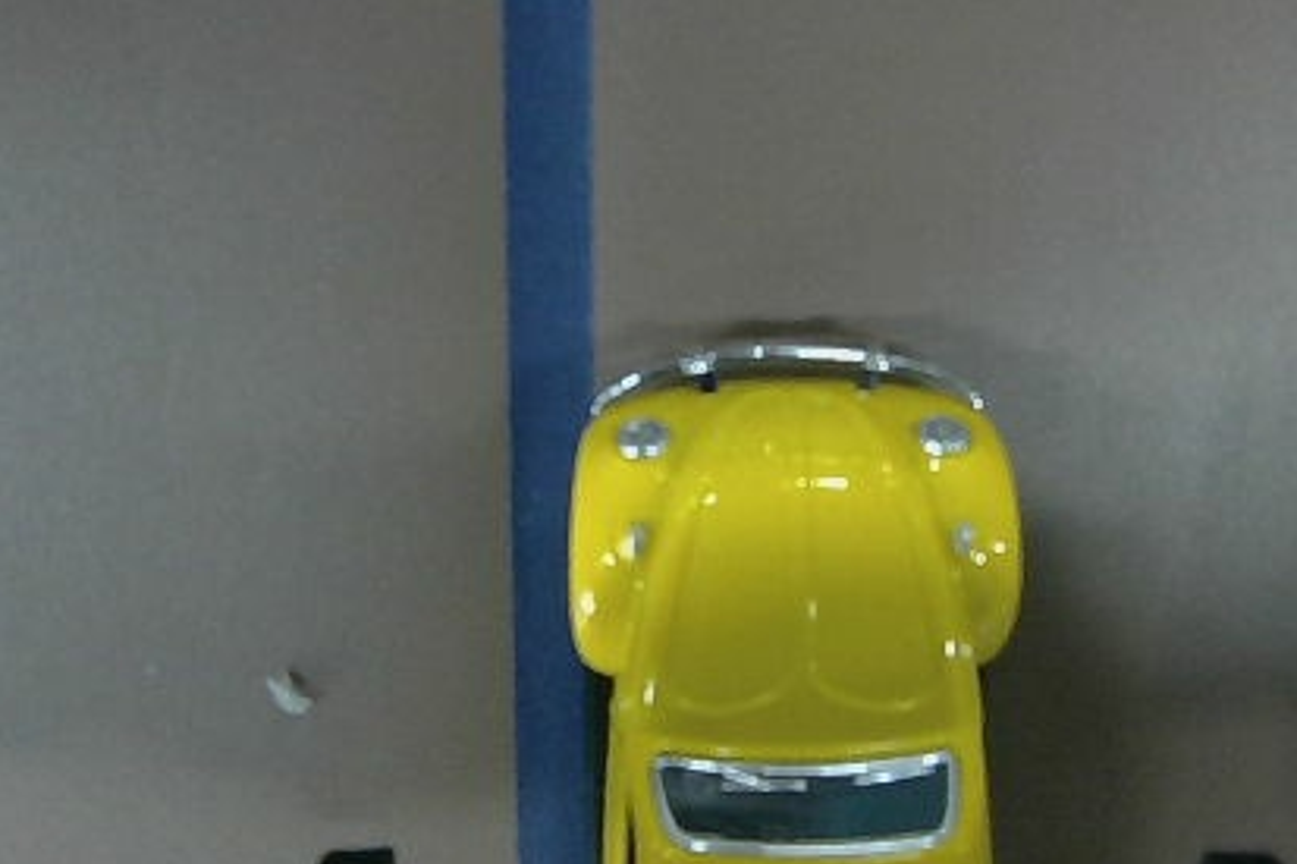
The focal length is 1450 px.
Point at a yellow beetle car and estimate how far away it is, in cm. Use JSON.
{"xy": [799, 567], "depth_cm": 14.4}
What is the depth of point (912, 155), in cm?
16.9
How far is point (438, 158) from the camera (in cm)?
16.8
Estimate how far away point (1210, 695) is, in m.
0.178
